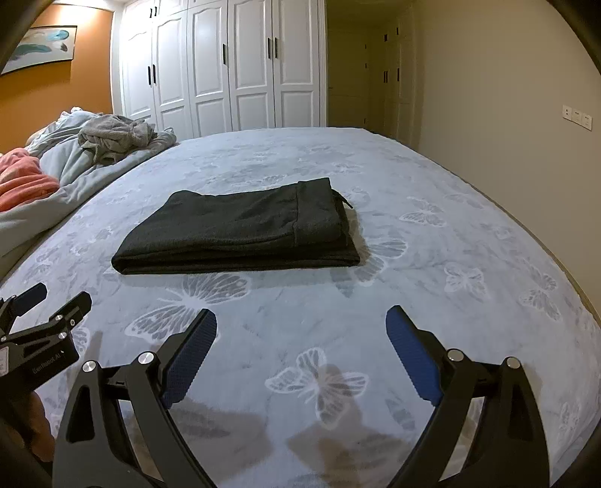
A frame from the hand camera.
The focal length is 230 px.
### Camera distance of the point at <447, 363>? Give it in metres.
0.064 m

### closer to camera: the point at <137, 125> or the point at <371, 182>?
the point at <371, 182>

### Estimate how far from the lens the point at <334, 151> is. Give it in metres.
0.771 m

